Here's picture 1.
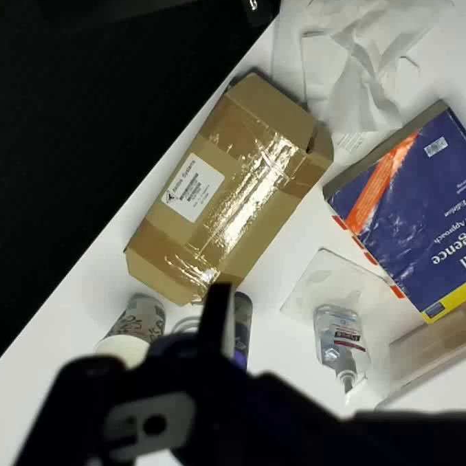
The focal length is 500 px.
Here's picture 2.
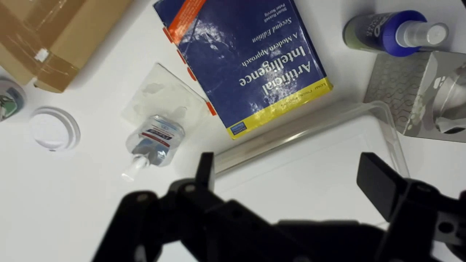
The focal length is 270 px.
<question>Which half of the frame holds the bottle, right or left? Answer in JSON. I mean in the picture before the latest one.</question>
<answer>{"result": "right"}</answer>
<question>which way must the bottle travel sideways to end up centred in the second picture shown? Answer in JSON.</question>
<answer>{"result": "right"}</answer>
